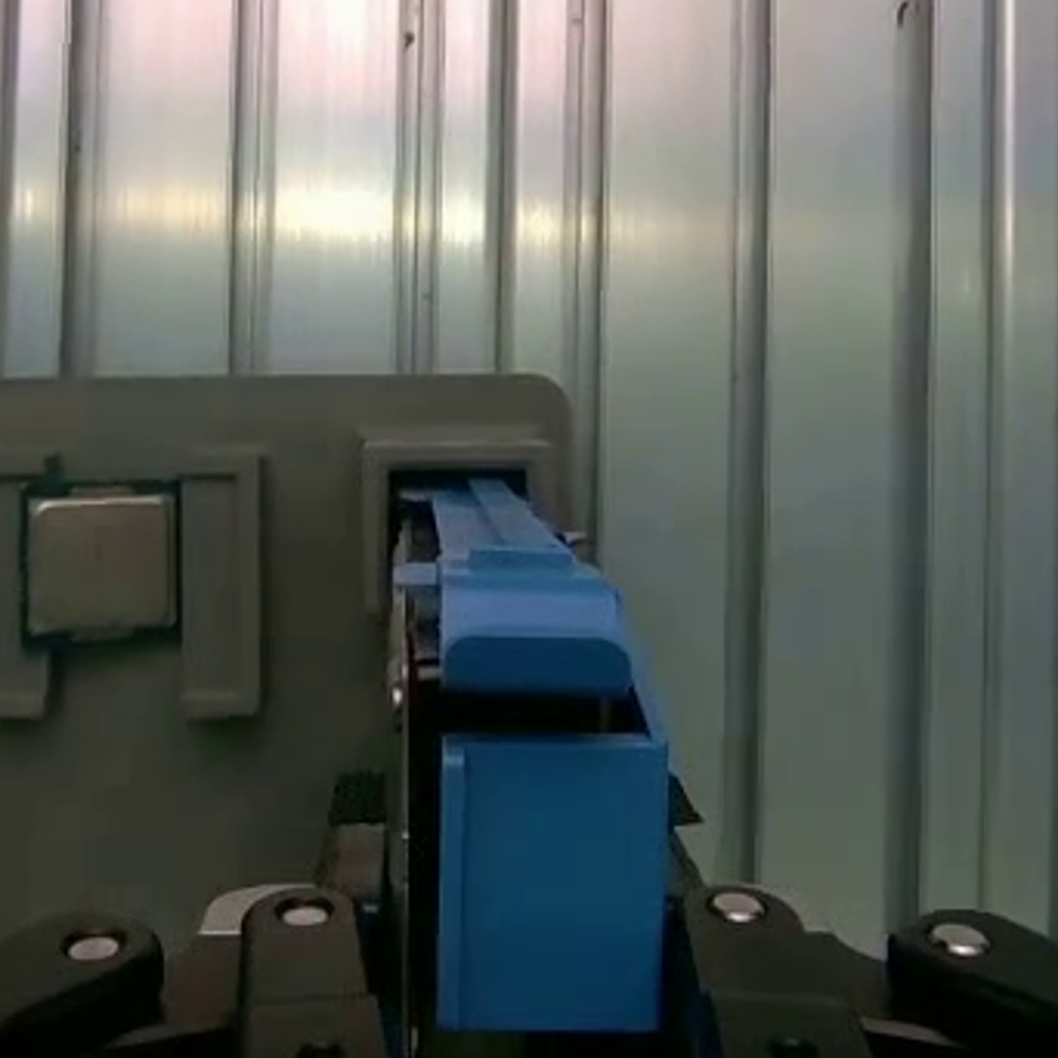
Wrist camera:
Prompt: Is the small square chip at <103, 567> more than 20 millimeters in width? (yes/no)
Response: yes

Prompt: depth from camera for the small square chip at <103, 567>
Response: ~27.3 centimeters

